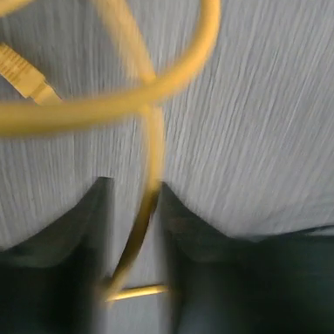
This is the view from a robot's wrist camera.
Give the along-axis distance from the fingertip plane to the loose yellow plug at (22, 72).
1.7 in

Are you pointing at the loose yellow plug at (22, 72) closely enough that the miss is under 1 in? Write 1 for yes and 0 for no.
0

